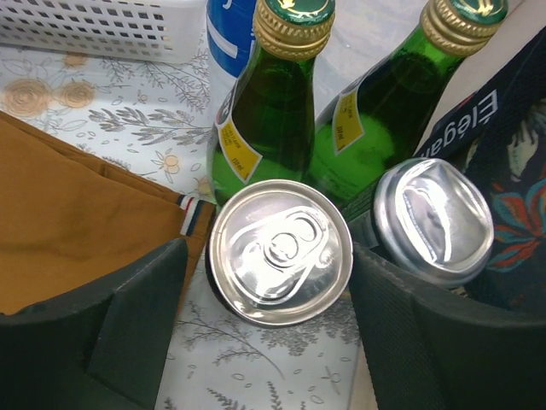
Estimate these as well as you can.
Can I get the width of the silver-topped can located at (279, 249)? In centimeters, please.
~5.5 centimeters

I need to know which is nearer the camera, the white basket or the silver-topped can located at (279, 249).
the silver-topped can

